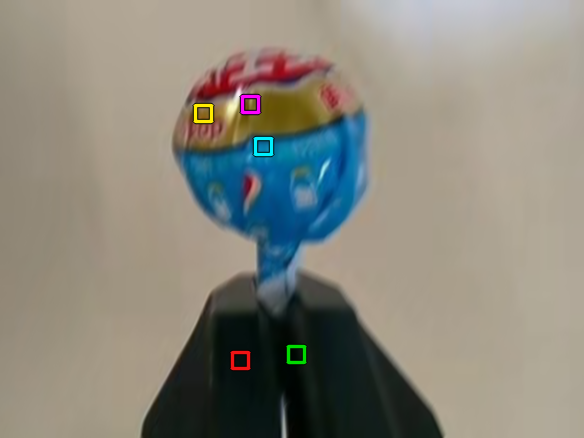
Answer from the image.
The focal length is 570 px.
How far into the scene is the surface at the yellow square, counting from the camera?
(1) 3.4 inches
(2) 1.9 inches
(1)
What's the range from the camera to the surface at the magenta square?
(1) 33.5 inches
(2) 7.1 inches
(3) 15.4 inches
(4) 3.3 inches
(4)
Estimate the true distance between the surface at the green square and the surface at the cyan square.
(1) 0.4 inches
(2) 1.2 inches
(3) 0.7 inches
(2)
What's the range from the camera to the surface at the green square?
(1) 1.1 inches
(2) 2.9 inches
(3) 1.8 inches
(2)
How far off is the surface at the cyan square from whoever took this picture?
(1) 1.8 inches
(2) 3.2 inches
(2)
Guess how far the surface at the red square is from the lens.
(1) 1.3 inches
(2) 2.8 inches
(2)
